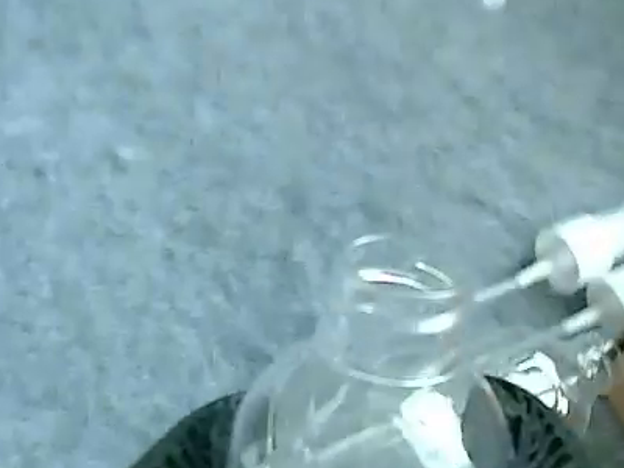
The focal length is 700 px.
Let me know the depth of pixel 49,166. Answer in inches.
9.9 inches
What's the z-distance of pixel 119,183 from the camera, in inches?
9.8 inches
What distance separates pixel 294,265 from the camera, in inches?
9.3 inches
